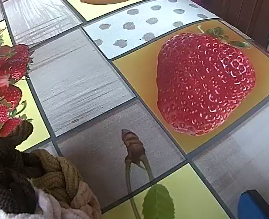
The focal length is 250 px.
Prompt: How far does the surface at column 147, row 47 lie from the point of view of this shot in inches? Digits only.
Response: 6.6

Prompt: How far does the surface at column 214, row 186 lie from the point of view of this shot in inches? Digits only.
Response: 4.4

Prompt: How far does the surface at column 80, row 164 lie from the point of view of this shot in inches? Digits only.
Response: 4.7

Prompt: How far does the surface at column 62, row 36 lie from the point of view of this shot in inches? Digits only.
Response: 7.1

Prompt: How far does the surface at column 122, row 203 lie from the point of view of this shot in inches? Digits only.
Response: 4.3

Prompt: How far does the surface at column 28, row 213 lie from the point of view of this shot in inches? Digits only.
Response: 2.8

